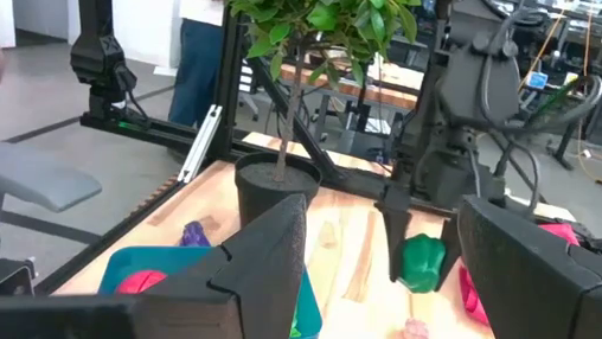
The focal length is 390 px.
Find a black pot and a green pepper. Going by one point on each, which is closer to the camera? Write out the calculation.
Black pot: at (258, 196), depth ≈ 48.8 cm
Green pepper: at (422, 248), depth ≈ 36.1 cm
Compare the depths: 36.1 < 48.8
Closer: green pepper
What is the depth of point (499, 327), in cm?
8.5
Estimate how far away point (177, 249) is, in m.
0.389
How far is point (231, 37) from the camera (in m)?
0.651
